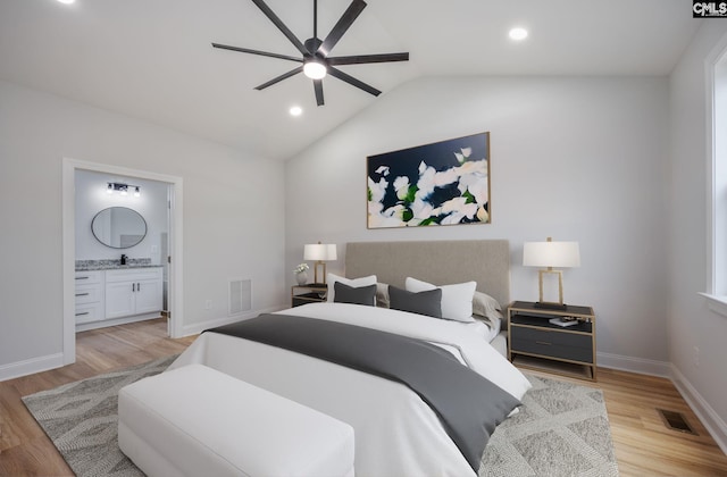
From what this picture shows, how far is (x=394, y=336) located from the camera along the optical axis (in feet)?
6.71

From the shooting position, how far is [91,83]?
10.4 feet

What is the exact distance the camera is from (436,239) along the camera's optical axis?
395cm

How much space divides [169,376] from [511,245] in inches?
127

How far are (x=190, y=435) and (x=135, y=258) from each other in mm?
5467

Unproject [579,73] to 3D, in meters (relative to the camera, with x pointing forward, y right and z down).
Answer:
(3.07, 2.05, -1.56)

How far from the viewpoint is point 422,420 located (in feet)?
4.74

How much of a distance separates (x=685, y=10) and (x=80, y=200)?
7246mm

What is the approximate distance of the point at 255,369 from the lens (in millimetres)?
2018

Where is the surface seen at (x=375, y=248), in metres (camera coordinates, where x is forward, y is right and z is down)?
(4.33, 0.16, 0.13)

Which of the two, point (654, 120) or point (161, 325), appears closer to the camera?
point (654, 120)

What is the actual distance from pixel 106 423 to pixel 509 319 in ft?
10.7

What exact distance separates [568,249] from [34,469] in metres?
3.93

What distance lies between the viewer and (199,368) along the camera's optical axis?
193 centimetres

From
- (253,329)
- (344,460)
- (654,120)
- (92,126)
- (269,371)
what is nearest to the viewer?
(344,460)

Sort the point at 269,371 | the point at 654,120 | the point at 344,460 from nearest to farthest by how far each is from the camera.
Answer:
1. the point at 344,460
2. the point at 269,371
3. the point at 654,120

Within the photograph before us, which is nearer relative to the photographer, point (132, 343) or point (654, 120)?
point (654, 120)

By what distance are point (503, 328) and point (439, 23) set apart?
2.97m

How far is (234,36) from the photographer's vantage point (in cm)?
301

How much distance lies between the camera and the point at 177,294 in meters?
4.16

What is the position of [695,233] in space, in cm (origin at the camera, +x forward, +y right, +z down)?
(228, 234, -4)

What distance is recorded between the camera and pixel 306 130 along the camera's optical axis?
4.77 m
